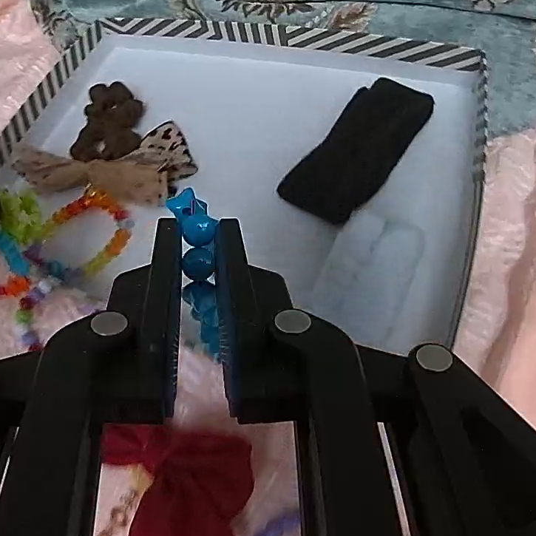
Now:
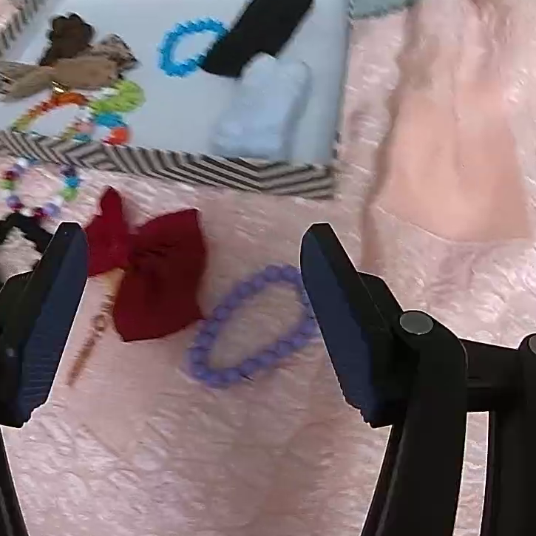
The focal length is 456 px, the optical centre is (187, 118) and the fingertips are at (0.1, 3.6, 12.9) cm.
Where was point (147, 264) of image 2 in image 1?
[180, 481]
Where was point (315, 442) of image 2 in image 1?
out of view
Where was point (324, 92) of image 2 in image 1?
[435, 256]
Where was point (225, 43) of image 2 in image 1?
[312, 161]
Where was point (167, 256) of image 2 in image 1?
[204, 482]
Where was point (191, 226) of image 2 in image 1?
[238, 458]
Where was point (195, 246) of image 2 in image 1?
[241, 478]
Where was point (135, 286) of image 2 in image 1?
[162, 502]
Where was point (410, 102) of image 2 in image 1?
[534, 281]
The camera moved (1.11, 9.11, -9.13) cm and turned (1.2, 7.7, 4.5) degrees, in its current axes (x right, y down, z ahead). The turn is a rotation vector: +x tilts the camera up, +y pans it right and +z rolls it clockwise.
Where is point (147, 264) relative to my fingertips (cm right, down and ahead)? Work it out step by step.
Match in image 1: (180, 481)
Lens distortion: too large to triangulate
Estimated depth ≈ 24.4 cm
Right of the camera ≈ -2.2 cm
Down from the camera ≈ 8.1 cm
Offset = (right, down, depth) - fingertips = (-2.2, 8.1, 24.4) - (0.1, 3.6, 12.9) = (-2.3, 4.5, 11.5) cm
Between the fingers? no
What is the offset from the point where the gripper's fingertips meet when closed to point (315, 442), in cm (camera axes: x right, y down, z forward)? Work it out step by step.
Match in image 1: out of view, so can't triangulate
Estimated depth ≈ 16.6 cm
Right of the camera ≈ 5.9 cm
Down from the camera ≈ 15.0 cm
Offset = (right, down, depth) - fingertips = (5.9, 15.0, 16.6) - (0.1, 3.6, 12.9) = (5.8, 11.4, 3.7) cm
Between the fingers? no
